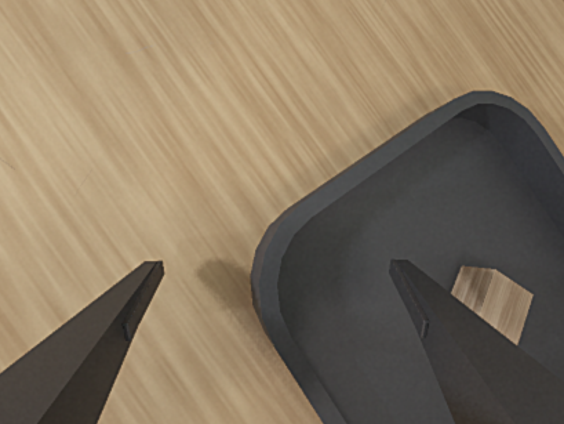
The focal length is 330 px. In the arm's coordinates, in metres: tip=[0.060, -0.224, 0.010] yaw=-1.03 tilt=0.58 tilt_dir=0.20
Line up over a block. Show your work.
Block: pixel (494, 299)
Spot straight below the gripper: (266, 261)
Gap right in the image ≈ 0.102 m
Gap up in the image ≈ -0.016 m
Image right, in the arm's axes = (cos(yaw), sin(yaw)) = (cos(-1.03), sin(-1.03)) = (0.515, -0.857)
Image up, in the arm's axes = (-sin(yaw), cos(yaw)) = (0.857, 0.515)
Move = gap right × image right + gap up × image up = 0.102 × (0.515, -0.857) + (-0.016) × (0.857, 0.515) = (0.039, -0.096) m
Target = tip + move = (0.060, -0.224) + (0.039, -0.096) = (0.099, -0.320) m
Distance to move = √(0.039² + (-0.096)²) = 0.104 m
Lined up already (within 0.02 m)? 0.104 ≥ 0.02, so no
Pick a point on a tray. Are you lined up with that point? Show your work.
Tray: pixel (447, 225)
Spot straight below the gripper: (266, 261)
Gap right in the image ≈ 0.098 m
Gap up in the image ≈ 0.018 m
Image right, in the arm's axes = (cos(yaw), sin(yaw)) = (cos(-1.03), sin(-1.03)) = (0.515, -0.857)
Image up, in the arm's axes = (-sin(yaw), cos(yaw)) = (0.857, 0.515)
Move = gap right × image right + gap up × image up = 0.098 × (0.515, -0.857) + 0.018 × (0.857, 0.515) = (0.066, -0.075) m
Target = tip + move = (0.060, -0.224) + (0.066, -0.075) = (0.126, -0.299) m
Distance to move = √(0.066² + (-0.075)²) = 0.100 m
Lined up (within 0.02 m)? 0.100 ≥ 0.02, so no
